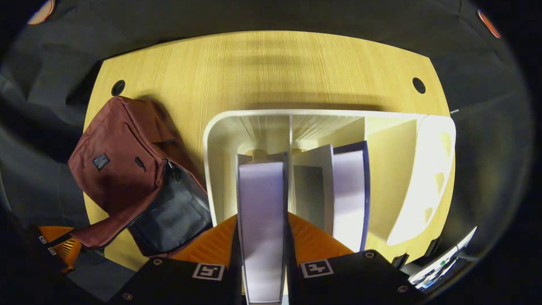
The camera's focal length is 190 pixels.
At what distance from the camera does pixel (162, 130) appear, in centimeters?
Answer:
about 29 cm
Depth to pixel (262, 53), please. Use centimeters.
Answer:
about 36 cm
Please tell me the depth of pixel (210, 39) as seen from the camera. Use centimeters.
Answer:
about 36 cm
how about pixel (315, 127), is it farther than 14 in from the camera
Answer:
no
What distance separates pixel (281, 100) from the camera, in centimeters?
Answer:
about 36 cm
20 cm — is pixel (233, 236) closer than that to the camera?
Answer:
yes
